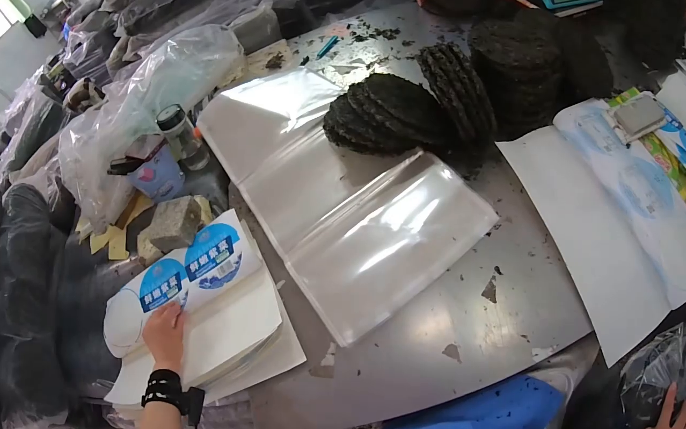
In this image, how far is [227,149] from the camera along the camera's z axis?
0.737 metres

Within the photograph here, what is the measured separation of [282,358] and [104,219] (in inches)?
21.65

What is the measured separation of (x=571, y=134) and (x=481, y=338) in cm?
46.0

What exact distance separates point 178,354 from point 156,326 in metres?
0.062

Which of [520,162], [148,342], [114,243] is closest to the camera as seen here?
[148,342]

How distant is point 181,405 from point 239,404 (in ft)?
0.837

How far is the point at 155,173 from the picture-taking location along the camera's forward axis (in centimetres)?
68.8

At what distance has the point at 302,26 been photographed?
1.228 metres

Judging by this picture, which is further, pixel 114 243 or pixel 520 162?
pixel 114 243

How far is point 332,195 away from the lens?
2.186 ft

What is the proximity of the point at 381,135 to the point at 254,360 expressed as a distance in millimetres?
452

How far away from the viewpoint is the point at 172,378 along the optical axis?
442mm

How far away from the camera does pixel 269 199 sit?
2.244 ft

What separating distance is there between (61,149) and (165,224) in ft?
1.469

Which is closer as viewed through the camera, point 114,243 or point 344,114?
point 344,114

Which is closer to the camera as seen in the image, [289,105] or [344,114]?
[344,114]

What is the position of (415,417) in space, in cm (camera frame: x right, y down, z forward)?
(13.0, 34.6, 47.8)

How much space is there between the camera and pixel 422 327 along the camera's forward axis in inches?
19.95

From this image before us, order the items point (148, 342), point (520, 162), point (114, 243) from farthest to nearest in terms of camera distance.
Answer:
point (114, 243) → point (520, 162) → point (148, 342)

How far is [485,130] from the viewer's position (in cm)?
58.3

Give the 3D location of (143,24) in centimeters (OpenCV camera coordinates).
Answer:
(-111.1, -107.6, 138.6)

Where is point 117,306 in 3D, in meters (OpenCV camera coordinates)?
(-0.491, 0.209, 0.581)

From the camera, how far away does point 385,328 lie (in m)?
0.523
